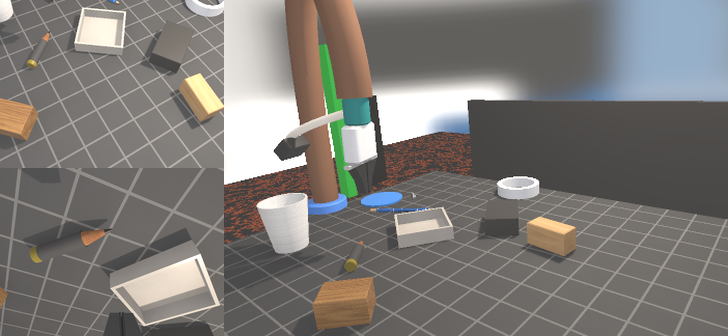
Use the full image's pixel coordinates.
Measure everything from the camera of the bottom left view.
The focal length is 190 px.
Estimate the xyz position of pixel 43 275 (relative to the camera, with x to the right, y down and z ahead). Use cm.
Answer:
(-9.1, 3.2, 24.1)

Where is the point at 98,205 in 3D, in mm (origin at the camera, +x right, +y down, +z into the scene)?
(-13, -46, 181)

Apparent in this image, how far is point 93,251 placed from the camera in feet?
0.712

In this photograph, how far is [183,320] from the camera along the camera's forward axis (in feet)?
1.021

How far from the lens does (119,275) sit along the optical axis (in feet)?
0.749

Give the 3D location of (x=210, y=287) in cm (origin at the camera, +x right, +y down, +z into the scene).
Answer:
(11.3, 4.1, 22.2)

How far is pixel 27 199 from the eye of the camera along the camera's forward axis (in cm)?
17.5

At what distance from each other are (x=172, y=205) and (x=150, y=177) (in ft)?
0.117

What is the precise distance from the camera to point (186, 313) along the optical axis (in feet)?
0.840

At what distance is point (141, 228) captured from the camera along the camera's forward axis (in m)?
0.198

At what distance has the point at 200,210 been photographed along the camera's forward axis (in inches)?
7.39

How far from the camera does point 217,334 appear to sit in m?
0.339

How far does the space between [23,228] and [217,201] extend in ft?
0.647

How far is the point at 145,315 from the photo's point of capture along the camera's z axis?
0.921 ft

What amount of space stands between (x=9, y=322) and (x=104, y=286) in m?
0.192
